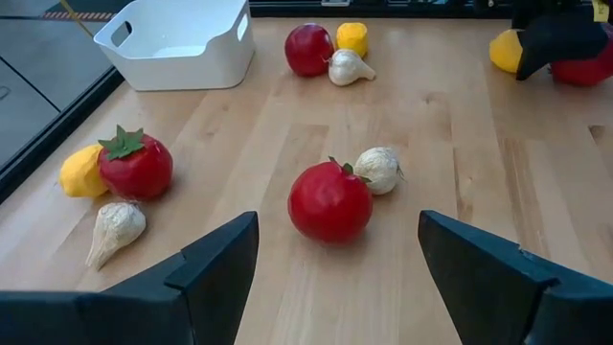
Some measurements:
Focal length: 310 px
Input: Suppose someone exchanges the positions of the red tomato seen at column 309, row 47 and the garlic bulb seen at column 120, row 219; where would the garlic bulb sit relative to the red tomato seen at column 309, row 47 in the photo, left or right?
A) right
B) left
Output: A) right
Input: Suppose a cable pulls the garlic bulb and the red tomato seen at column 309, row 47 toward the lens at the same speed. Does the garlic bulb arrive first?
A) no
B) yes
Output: B) yes
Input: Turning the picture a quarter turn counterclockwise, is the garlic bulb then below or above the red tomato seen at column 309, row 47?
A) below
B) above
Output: A) below
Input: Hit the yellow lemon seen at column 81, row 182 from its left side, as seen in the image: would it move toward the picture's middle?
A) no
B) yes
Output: B) yes
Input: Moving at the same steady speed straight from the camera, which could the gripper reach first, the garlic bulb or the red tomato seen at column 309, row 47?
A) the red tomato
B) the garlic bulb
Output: B) the garlic bulb
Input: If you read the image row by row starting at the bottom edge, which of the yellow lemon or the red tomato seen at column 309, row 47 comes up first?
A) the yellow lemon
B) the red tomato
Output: A) the yellow lemon
